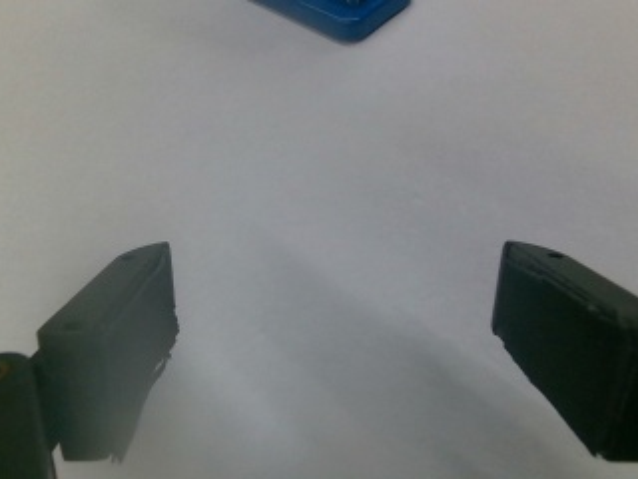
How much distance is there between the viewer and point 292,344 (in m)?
0.135

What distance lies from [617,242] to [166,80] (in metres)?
0.193

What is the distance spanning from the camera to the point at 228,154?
0.574 feet

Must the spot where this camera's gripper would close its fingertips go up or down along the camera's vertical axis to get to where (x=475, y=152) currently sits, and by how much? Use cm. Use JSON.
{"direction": "up", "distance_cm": 3.9}

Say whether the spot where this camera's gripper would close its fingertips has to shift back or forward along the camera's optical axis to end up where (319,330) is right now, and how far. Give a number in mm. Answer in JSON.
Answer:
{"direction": "forward", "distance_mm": 24}

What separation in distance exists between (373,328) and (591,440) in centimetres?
7.0

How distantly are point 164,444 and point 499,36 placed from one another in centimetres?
21.0

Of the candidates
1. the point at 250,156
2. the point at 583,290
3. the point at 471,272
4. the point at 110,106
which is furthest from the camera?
the point at 110,106

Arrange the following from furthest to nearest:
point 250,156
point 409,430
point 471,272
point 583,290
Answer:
point 250,156
point 471,272
point 409,430
point 583,290

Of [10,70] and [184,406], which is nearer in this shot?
[184,406]

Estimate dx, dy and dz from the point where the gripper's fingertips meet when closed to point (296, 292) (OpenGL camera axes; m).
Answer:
(-0.010, -0.011, -0.031)

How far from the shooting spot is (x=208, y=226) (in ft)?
0.520

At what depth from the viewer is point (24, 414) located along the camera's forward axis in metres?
0.052

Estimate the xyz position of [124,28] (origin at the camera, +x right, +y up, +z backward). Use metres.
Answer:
(-0.104, 0.112, -0.224)

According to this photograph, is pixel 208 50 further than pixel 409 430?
Yes

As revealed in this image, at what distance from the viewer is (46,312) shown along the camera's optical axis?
14.5 centimetres

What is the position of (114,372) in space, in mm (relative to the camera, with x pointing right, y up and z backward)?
(-32, -21, -66)

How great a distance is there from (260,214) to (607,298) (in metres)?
0.113

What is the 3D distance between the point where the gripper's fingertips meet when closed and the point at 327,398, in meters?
0.042

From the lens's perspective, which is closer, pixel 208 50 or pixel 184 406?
pixel 184 406

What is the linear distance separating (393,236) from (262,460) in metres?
0.081

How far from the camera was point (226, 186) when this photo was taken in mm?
167

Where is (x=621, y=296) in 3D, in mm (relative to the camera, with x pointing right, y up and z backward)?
(49, -9, -72)

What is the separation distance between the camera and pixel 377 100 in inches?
7.24

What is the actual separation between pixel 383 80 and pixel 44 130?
15.4cm

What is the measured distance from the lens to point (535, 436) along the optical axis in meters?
0.119

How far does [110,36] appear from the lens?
0.725ft
